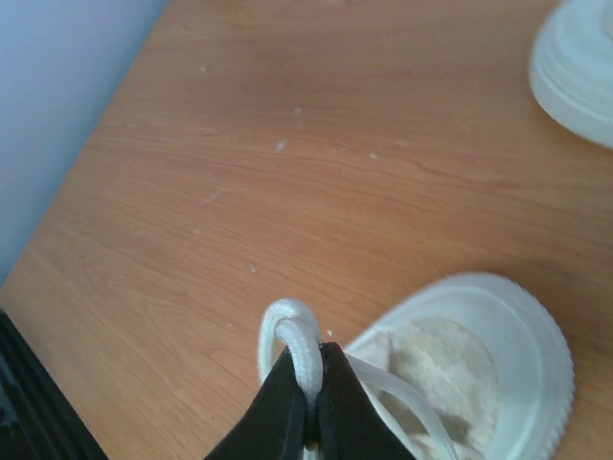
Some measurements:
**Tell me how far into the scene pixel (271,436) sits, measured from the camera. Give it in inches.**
2.1 in

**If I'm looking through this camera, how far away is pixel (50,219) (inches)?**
22.5 in

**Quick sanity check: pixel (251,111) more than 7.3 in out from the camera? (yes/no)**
yes

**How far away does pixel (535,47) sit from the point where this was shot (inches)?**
8.8 in

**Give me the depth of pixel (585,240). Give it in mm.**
204 mm

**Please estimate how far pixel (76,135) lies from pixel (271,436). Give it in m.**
0.739 m

